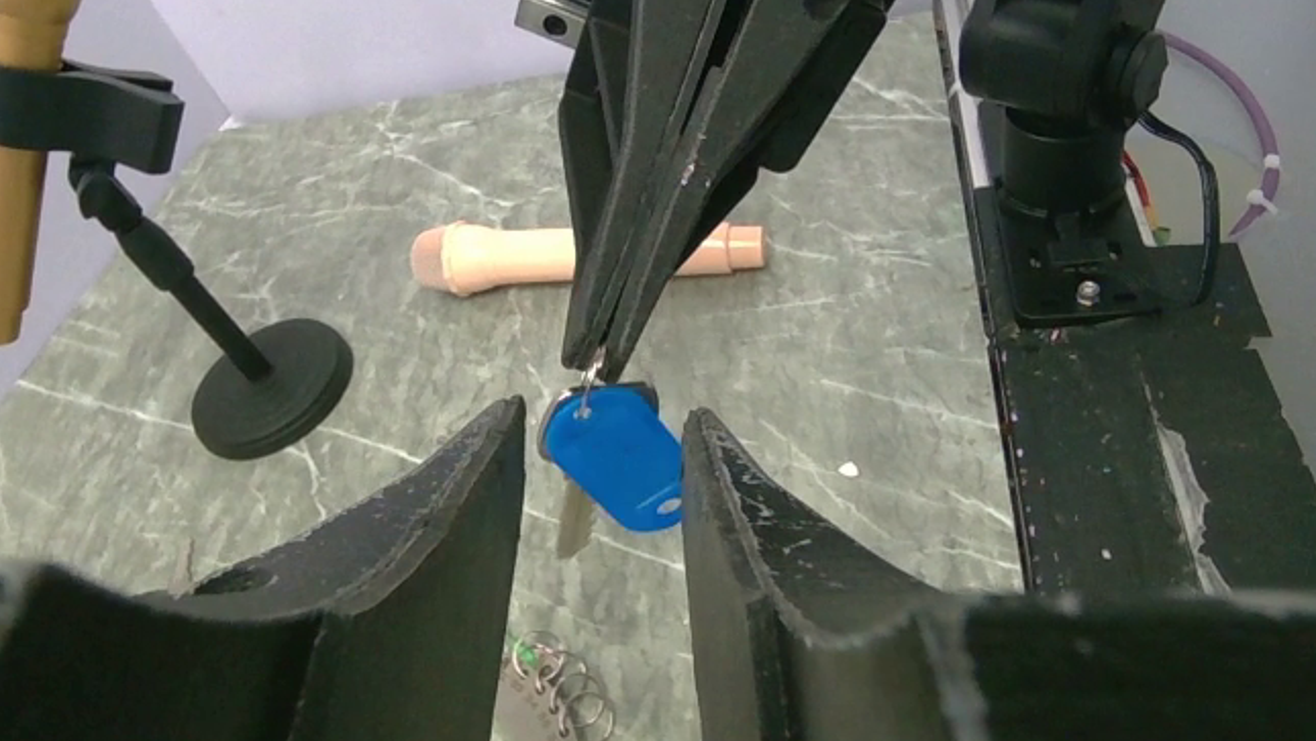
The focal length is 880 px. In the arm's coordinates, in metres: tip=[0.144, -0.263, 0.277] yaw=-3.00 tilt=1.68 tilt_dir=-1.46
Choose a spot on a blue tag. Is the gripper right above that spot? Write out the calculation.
Blue tag: pixel (613, 448)
Spot straight below the gripper: below the image
Offset right in the image ≈ -0.005 m
Offset up in the image ≈ 0.012 m
Image right, in the arm's axes = (cos(yaw), sin(yaw)) = (cos(-3.00), sin(-3.00)) = (-0.990, -0.141)
Image up, in the arm's axes = (-sin(yaw), cos(yaw)) = (0.141, -0.990)
Move = offset right × image right + offset up × image up = -0.005 × (-0.990, -0.141) + 0.012 × (0.141, -0.990) = (0.007, -0.011) m
Goal = tip + move = (0.144, -0.263) + (0.007, -0.011) = (0.151, -0.274) m
Distance to move = √(0.007² + (-0.011)²) = 0.013 m
Lined up (within 0.02 m)? 0.013 < 0.02, so yes
